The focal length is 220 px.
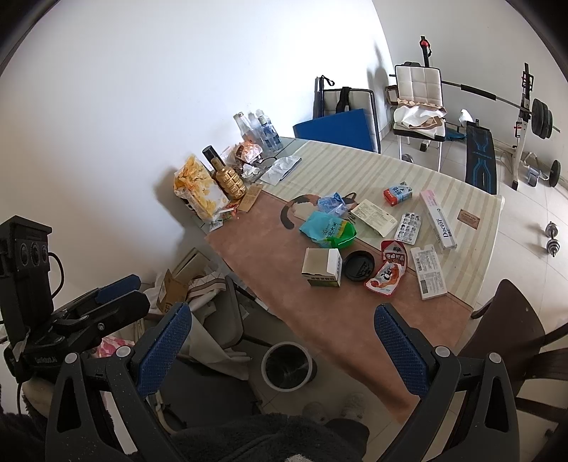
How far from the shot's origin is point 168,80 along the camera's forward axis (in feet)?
2.18

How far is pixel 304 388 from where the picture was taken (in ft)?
3.30

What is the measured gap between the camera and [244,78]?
0.88 metres

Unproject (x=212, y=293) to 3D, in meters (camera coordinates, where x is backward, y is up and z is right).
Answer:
(-0.968, -0.247, -0.316)

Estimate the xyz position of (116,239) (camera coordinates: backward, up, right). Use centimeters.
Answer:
(-83.0, 0.4, -77.3)

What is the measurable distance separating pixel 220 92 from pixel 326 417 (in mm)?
1711

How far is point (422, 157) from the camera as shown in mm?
1628

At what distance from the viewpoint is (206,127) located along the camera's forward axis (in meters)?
0.90

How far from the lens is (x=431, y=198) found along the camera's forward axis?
54.7 centimetres

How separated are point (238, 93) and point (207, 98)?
17.0 centimetres

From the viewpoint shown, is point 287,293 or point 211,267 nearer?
point 287,293

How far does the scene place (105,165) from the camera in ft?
2.17

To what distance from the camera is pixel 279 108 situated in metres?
1.10

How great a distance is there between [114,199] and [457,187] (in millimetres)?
1341

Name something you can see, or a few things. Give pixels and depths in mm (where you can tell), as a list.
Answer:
- brown chair (511, 330)
- black lid (359, 265): 546 mm
- long Doctor box (438, 218): 502 mm
- red snack pouch (386, 271): 502 mm
- small open carton (322, 271): 493 mm
- round bin (287, 366): 983 mm

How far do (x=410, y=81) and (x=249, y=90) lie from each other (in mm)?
1330

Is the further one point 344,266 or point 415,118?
point 415,118

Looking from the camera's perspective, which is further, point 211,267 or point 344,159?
point 211,267
